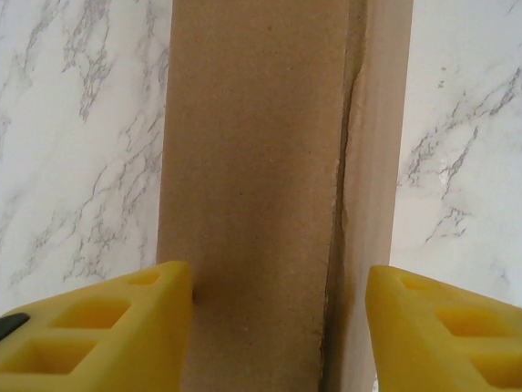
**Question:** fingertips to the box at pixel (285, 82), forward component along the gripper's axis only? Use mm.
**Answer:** 15mm.

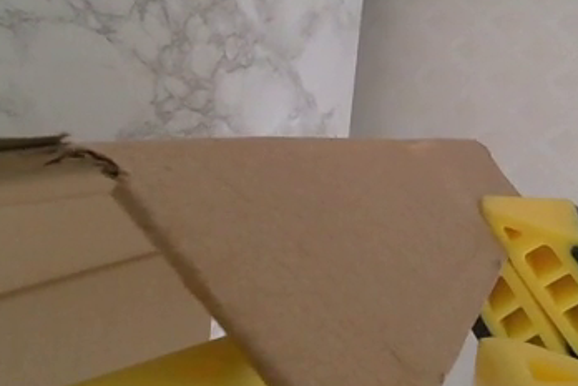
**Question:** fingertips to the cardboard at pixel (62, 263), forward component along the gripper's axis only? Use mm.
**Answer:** 168mm.

